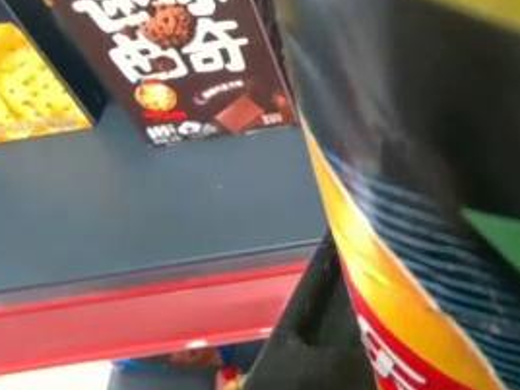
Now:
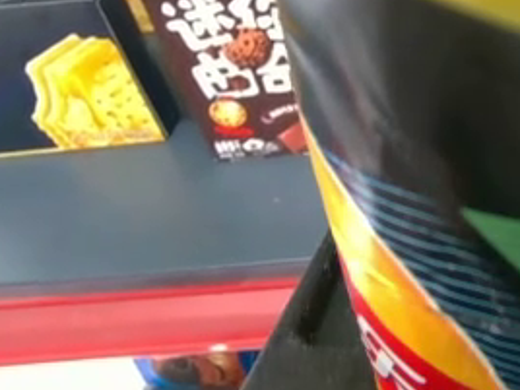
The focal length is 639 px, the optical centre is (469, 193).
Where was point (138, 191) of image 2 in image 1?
[68, 185]
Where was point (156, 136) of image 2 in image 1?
[82, 124]
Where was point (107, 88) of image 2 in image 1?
[19, 76]
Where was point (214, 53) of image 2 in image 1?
[131, 33]
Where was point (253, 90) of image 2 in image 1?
[180, 70]
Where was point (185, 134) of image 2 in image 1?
[113, 120]
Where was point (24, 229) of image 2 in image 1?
out of view
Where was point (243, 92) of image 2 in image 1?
[170, 73]
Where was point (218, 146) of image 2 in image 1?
[150, 131]
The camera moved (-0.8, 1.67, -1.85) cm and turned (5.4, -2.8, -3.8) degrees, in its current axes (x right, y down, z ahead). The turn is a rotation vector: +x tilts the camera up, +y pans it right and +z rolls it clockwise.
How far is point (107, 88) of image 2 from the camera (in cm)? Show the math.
Same point in image 1: (19, 76)
Lens distortion: too large to triangulate
Depth ≈ 38.1 cm
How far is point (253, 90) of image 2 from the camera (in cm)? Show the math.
Same point in image 1: (180, 70)
Lens distortion: small
With the camera's turn undone = (180, 70) rotated by (-5.4, 2.8, 3.8) degrees = (227, 116)
Disparity in x = 227 − 253 = -26 px
Pixels from centre = 227 − 469 = -242 px
Depth = (focal length × move right − pixels from centre × move ahead) / disparity = (639 × (-0.8) − (-242) × (-1.85)) / (-26) = (-511.2 − 447.7) / (-26) = -958.9 / (-26) = 36.9 cm
